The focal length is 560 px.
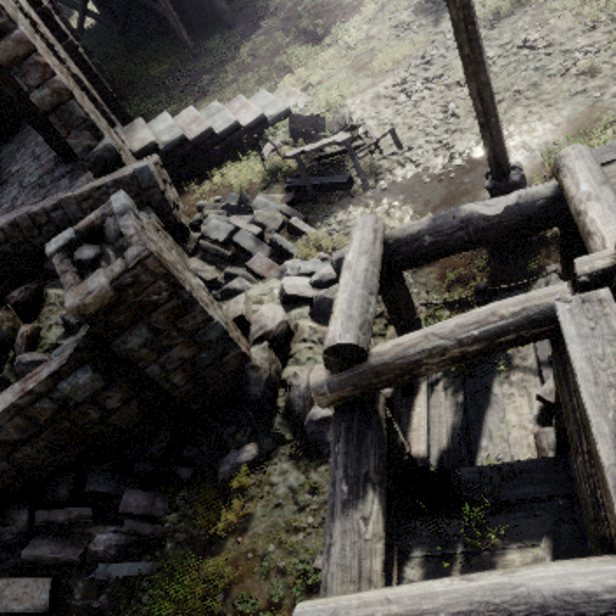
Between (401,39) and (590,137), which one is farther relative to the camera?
(401,39)

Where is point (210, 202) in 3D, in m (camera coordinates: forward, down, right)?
(15.06, -2.60, -2.45)

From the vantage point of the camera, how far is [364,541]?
4454 mm

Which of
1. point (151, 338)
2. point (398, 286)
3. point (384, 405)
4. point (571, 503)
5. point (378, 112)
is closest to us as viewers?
point (384, 405)

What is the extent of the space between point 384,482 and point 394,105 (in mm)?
11876

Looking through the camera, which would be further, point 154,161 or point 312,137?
point 312,137

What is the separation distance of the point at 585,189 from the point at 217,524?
6.47 meters

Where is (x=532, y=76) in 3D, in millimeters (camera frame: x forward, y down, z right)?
(12751, -4954, 4952)

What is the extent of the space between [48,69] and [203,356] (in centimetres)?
778

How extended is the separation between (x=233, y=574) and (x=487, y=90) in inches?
294

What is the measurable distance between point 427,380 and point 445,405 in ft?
1.90

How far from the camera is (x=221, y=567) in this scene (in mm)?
7384

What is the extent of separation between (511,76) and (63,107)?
9687 millimetres

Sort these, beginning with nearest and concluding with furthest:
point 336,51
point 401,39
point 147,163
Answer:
point 147,163 → point 401,39 → point 336,51

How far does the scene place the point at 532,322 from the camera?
4.26 metres

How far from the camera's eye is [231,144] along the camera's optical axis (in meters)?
17.0

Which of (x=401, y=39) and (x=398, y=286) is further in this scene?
(x=401, y=39)

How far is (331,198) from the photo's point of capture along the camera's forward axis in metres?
13.2

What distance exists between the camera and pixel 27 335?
10.6 meters

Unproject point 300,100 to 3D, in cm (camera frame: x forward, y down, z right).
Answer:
(1756, -598, -17)

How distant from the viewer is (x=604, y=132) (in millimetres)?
10347

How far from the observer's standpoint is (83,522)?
8.46 meters

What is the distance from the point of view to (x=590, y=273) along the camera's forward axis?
13.6ft
